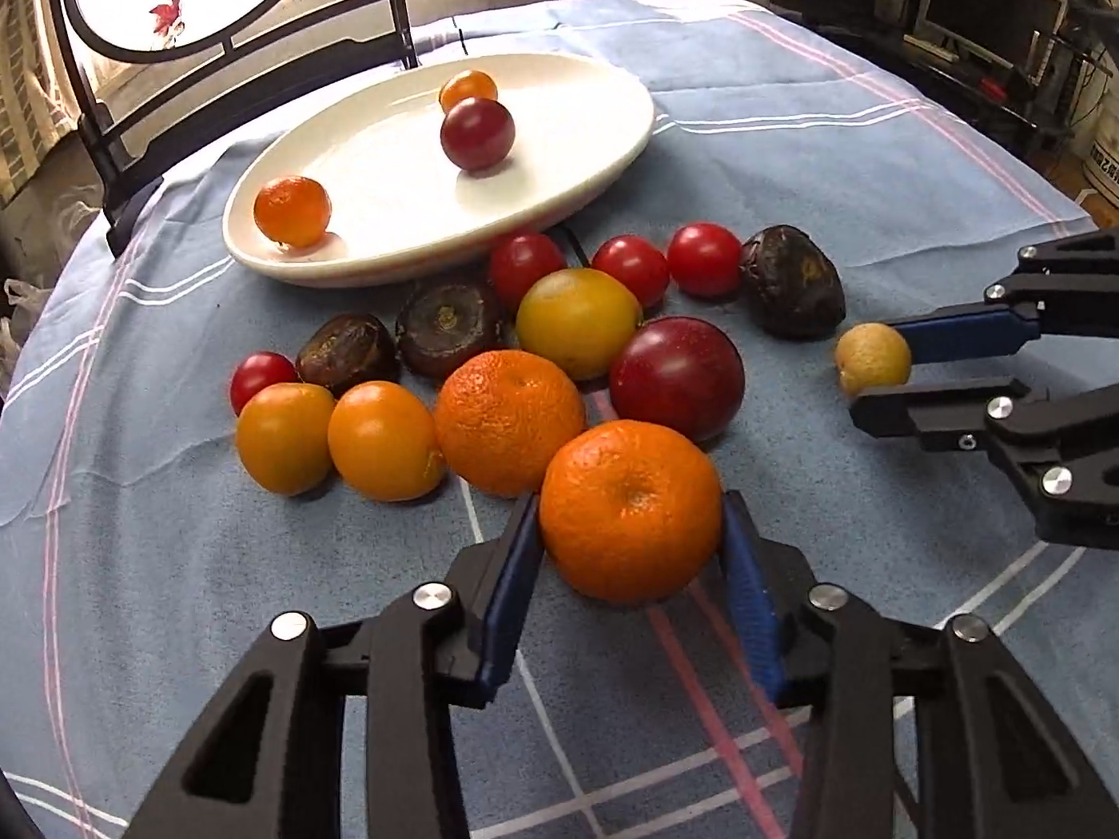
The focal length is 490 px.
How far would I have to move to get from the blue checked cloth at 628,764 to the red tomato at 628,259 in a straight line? about 6.3 inches
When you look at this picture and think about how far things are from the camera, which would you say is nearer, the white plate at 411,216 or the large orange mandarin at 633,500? the large orange mandarin
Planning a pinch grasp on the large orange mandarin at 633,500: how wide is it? about 1.6 inches
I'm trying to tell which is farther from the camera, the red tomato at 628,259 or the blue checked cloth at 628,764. the red tomato
